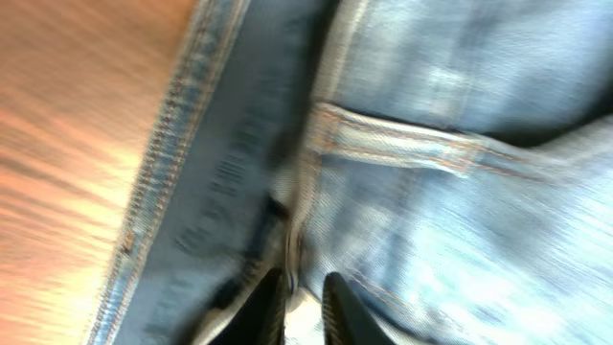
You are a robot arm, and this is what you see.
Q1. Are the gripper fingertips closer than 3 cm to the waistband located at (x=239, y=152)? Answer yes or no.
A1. No.

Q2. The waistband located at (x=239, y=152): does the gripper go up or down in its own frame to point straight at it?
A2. Up.

